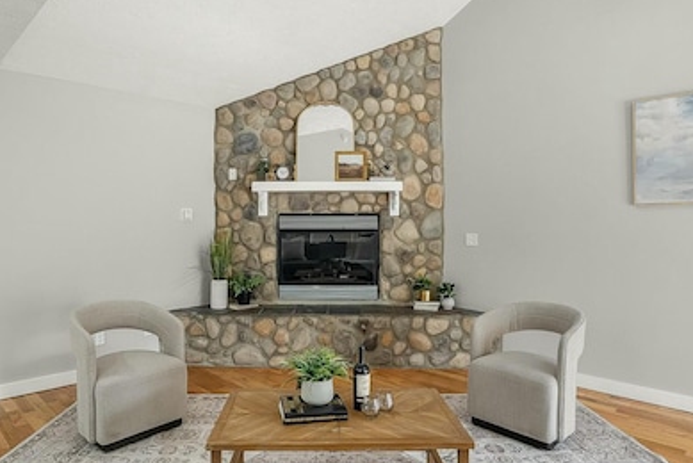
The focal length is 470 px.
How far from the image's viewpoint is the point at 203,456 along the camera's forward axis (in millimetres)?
2521

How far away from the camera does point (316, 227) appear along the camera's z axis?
4.65 meters

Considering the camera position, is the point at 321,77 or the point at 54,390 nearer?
the point at 54,390

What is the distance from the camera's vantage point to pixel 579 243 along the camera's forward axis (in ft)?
12.4

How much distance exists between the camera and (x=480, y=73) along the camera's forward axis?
430cm

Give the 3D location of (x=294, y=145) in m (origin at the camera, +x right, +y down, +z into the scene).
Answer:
(-0.52, -0.86, 4.64)

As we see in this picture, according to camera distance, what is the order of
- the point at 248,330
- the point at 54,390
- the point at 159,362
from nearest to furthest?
the point at 159,362, the point at 54,390, the point at 248,330

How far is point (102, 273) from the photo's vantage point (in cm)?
378

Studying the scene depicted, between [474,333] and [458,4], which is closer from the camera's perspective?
[474,333]

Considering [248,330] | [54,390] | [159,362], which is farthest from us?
[248,330]

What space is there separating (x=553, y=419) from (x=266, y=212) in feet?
9.75

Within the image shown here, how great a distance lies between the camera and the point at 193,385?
12.0ft

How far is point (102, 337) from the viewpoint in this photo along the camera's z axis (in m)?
3.67

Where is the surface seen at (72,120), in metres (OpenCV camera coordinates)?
(-2.17, -0.88, 3.61)

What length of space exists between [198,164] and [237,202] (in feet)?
1.69

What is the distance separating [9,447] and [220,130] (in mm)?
3045

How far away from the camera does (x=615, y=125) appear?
11.9ft

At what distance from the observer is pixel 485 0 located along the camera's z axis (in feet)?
13.8

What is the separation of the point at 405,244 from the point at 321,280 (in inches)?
35.1

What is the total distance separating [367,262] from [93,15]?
3.03 m

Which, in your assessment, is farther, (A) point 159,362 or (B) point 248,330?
(B) point 248,330

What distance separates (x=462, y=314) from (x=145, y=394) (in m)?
2.67

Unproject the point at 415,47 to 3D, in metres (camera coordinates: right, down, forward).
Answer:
(0.66, -1.79, 4.58)
